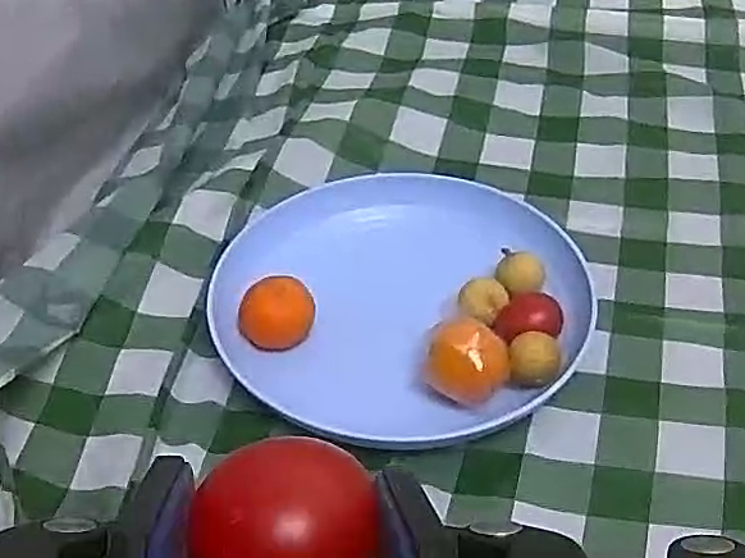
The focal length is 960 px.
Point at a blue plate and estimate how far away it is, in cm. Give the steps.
Position in the image: (382, 248)
Edges: (208, 311), (594, 311)
Apparent size = 594 - 208 = 386 px
Physical size: about 19.3 cm
Depth = focal length * physical size / apparent size = 960 * 19.3 / 386 = 48.0 cm
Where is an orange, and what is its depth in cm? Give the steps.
Position in the image: (467, 358)
Edges: (435, 331), (494, 391)
Apparent size = sqrt((494 - 435)^2 + (391 - 331)^2) = 84 px
Physical size: about 3.9 cm
Depth = focal length * physical size / apparent size = 960 * 3.9 / 84 = 44.6 cm
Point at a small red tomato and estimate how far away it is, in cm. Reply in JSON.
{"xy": [531, 311], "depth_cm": 45.6}
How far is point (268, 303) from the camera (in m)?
0.474
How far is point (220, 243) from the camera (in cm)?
54.0
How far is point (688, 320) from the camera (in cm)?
46.8
